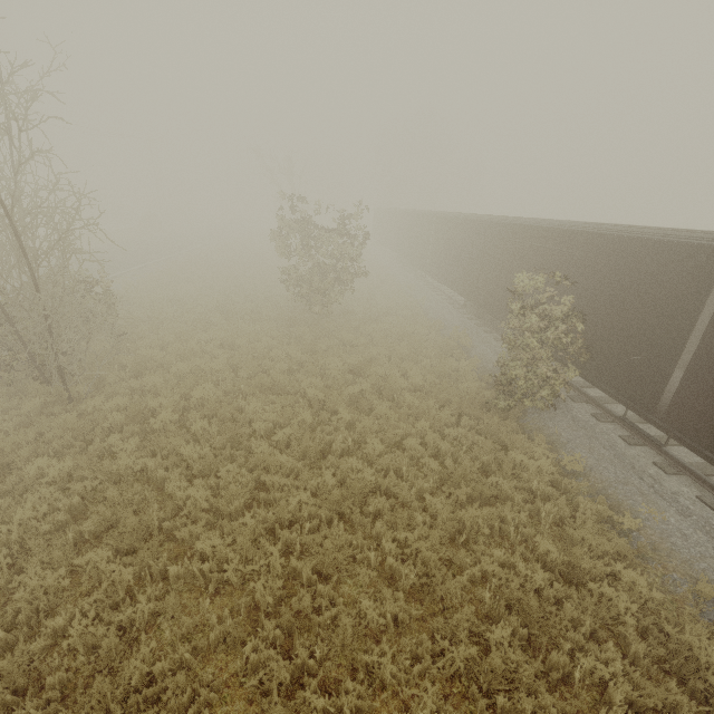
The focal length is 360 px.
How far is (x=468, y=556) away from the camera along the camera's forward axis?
5980mm

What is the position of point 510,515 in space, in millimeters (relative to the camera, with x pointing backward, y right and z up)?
(-6824, 2932, -3039)

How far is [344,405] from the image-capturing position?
10141 mm

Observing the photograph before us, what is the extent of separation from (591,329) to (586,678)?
764 centimetres

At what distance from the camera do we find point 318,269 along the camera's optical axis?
1662 cm

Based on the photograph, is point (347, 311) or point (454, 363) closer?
point (454, 363)

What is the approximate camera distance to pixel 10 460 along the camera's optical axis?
7.24 meters

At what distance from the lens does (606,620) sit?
5559 millimetres

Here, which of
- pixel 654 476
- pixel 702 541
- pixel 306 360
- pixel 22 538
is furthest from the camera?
pixel 306 360

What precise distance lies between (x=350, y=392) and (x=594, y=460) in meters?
6.44

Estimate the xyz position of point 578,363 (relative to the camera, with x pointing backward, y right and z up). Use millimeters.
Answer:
(-9984, 6193, -172)

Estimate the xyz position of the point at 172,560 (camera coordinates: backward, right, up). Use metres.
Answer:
(-5.88, -3.04, -3.35)

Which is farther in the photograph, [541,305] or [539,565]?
[541,305]

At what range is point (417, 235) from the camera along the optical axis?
86.3ft

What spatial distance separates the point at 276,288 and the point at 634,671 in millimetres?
20830

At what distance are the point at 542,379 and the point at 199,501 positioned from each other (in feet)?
28.3

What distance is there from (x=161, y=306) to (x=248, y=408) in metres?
10.2

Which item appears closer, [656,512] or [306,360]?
[656,512]

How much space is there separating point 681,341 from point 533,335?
271 centimetres

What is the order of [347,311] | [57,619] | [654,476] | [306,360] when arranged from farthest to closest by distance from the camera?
1. [347,311]
2. [306,360]
3. [654,476]
4. [57,619]

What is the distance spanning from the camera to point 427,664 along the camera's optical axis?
4.69 m

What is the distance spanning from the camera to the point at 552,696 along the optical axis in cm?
443
